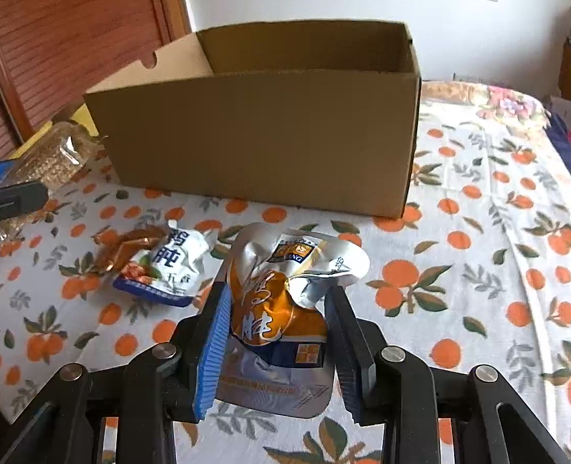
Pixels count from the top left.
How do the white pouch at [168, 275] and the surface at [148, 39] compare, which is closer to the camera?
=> The white pouch at [168, 275]
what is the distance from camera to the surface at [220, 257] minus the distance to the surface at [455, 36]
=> -119.5 centimeters
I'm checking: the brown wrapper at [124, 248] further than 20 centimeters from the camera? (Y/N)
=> Y
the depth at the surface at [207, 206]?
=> 29.4 centimeters
